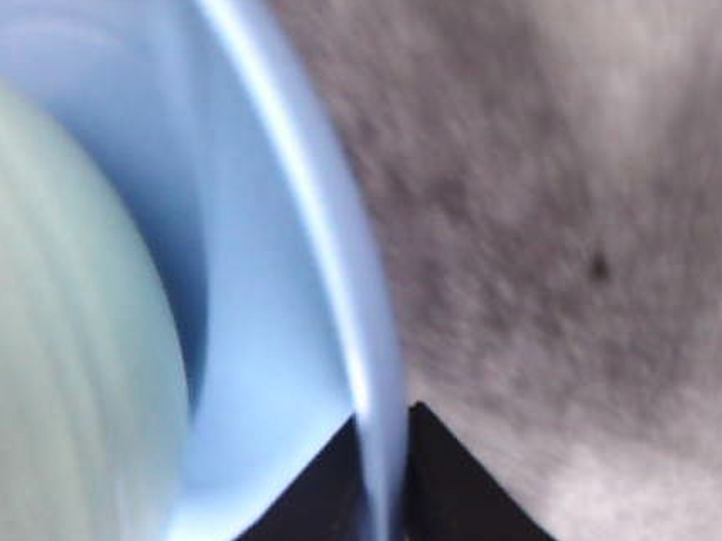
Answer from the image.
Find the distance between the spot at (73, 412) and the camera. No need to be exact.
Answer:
11 cm.
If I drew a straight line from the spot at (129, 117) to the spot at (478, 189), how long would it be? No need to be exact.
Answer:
7 cm.
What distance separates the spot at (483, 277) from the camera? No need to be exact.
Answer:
13 cm.
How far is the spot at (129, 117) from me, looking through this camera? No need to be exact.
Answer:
15 cm.
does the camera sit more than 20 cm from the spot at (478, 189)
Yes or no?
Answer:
No.
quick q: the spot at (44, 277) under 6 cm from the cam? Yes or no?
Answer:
No.
